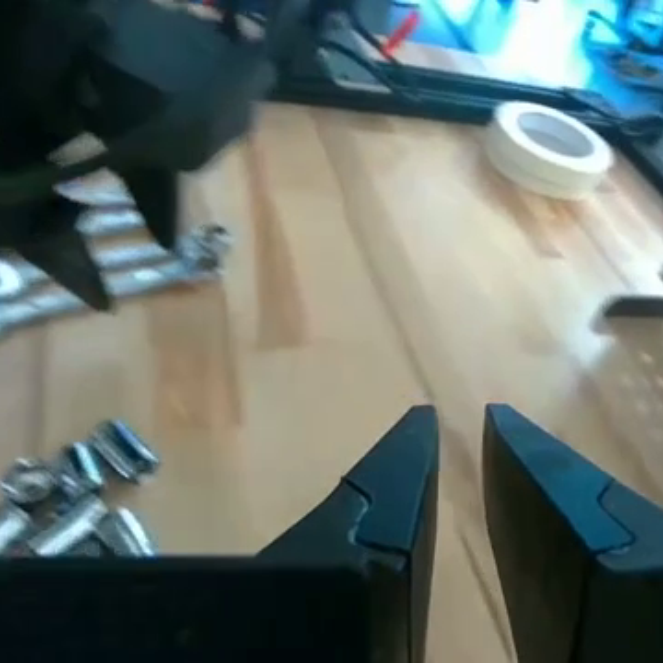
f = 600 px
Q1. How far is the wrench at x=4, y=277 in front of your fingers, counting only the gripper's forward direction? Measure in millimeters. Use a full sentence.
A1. The fingertips would draw even with the wrench at x=4, y=277 after a forward move of 199 millimetres.

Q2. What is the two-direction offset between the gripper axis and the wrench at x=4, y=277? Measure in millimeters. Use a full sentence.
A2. To center the wrench at x=4, y=277 on the tool axis, the gripper moves 225 millimetres to the left and 28 millimetres down.

